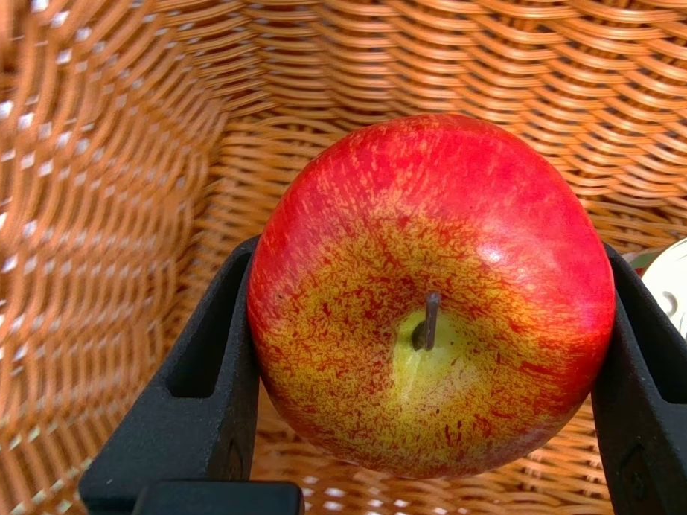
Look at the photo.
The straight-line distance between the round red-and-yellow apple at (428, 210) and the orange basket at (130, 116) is 11.0 cm.
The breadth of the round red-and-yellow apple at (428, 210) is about 6.7 cm.
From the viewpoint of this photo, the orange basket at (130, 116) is 14.3 cm away.
